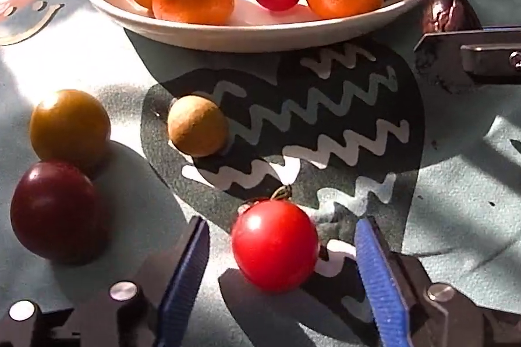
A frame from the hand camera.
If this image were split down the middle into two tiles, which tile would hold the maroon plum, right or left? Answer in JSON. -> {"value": "left"}
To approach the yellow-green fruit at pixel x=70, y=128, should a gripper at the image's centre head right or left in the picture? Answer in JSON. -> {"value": "left"}
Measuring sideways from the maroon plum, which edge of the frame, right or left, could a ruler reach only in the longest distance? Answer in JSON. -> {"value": "right"}
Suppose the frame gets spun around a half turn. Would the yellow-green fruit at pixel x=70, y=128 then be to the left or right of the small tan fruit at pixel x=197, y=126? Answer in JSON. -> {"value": "right"}
